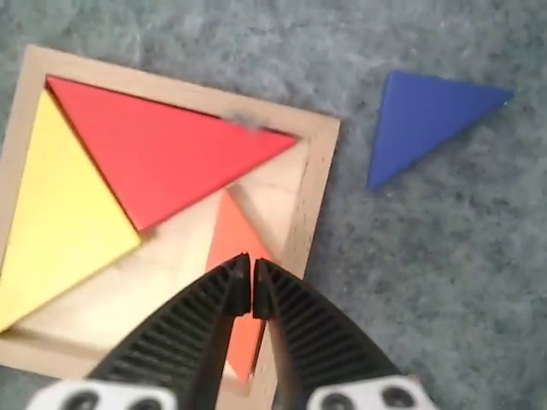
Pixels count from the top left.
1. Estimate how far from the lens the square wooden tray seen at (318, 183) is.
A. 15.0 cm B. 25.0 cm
A
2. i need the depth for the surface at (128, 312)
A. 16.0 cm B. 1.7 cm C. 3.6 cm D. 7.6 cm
A
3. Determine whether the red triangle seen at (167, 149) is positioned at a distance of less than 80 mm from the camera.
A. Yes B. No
B
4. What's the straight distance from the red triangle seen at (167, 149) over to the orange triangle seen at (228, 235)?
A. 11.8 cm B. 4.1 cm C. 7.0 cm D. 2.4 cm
B
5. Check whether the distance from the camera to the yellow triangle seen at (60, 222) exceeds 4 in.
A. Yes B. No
A
